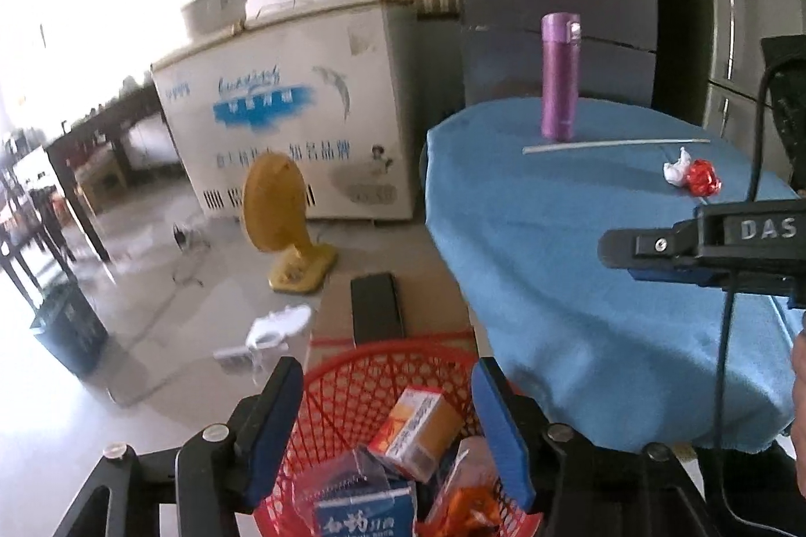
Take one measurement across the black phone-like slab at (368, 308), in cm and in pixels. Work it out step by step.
True size ≈ 7.1 cm
Endpoints: (351, 311), (398, 304)
Apparent size = sqrt((398 - 351)^2 + (311 - 304)^2) = 48 px
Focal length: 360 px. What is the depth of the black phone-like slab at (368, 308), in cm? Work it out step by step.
Distance = focal length * true size / apparent size = 360 * 7.1 / 48 = 53.2 cm
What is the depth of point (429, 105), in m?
1.52
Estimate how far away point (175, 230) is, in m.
1.56
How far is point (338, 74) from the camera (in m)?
1.03
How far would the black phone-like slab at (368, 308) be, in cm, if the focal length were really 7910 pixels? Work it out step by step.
Distance = focal length * true size / apparent size = 7910 * 7.1 / 48 = 1170.0 cm
